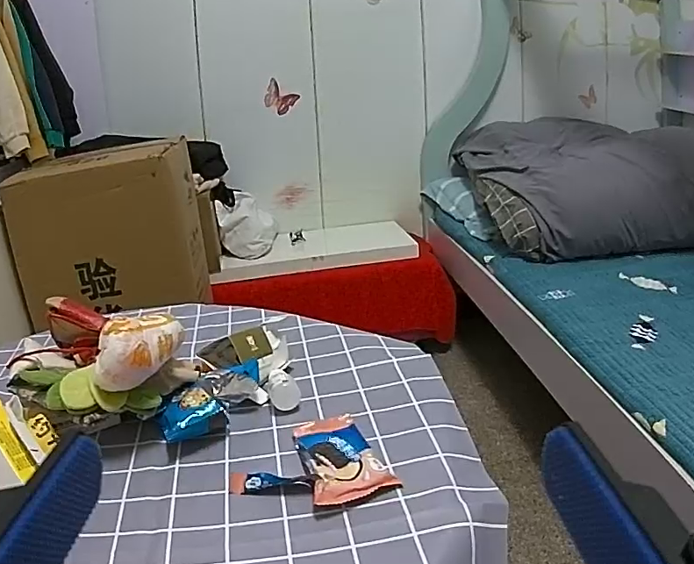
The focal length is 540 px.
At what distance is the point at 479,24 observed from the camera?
1792mm

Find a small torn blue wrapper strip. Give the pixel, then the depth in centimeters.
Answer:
(268, 483), 34.3 centimeters

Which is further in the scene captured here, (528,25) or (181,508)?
(528,25)

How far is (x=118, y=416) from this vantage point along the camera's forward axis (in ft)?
1.316

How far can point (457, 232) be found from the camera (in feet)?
5.681

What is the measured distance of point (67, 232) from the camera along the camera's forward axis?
1142mm

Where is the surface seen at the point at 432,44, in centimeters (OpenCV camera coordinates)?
(31.4, -85.5, 179.9)

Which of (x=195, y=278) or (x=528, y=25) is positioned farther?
(x=528, y=25)

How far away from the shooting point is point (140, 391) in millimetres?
387

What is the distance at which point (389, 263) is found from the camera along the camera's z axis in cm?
171.0

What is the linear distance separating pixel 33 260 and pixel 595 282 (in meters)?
1.405

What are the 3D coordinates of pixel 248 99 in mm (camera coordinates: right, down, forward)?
(-336, -633, 1777)

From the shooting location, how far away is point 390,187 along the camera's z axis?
1.974 m

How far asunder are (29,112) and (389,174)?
125.0 centimetres

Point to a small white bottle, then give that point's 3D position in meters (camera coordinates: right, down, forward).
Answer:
[285, 391], at (-0.049, 0.089, 0.431)

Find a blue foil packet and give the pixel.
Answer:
[193, 417]

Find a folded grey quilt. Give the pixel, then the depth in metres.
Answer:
(605, 189), 1.383 metres

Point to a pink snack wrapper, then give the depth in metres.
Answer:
[347,463], 0.364 metres

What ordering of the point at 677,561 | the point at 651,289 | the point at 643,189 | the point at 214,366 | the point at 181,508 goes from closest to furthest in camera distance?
the point at 677,561, the point at 181,508, the point at 214,366, the point at 651,289, the point at 643,189

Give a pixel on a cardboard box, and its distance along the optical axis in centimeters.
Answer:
(110, 229), 115.8 centimeters

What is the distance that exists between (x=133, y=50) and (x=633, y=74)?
6.482 feet

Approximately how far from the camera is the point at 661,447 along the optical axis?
73.5 centimetres

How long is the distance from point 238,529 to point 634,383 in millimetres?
813
